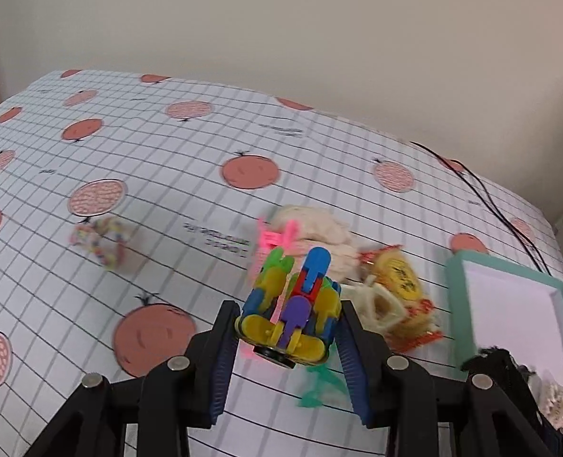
Work out which of the point at (137, 349) and the multicoloured block toy seen at (291, 308) is closer to the camera. Answer in a sentence.
The closer one is the multicoloured block toy seen at (291, 308).
Could you estimate how far the point at (219, 430) is from the camera? Tell me briefly.
Close to 16.2 centimetres.
What's farther from the viewpoint: the pomegranate-print tablecloth seen at (48, 287) or the point at (472, 26)? Answer in a sentence.
My answer is the point at (472, 26).
Give me the range from the camera to the point at (350, 176). Tell me briefly.
Close to 36.2 centimetres.
Need to know the nearer one: the point at (386, 144) or the point at (443, 266). Tell me briefly.
The point at (443, 266), I think.
Checking: how far is the point at (500, 283) from my camera right now? Tell me briefly.
Depth: 28.0 centimetres.
Roughly how far is the pomegranate-print tablecloth seen at (48, 287) from the point at (472, 26) in the actual scene? Tell me briefly.
Around 65.7 centimetres, point to point.
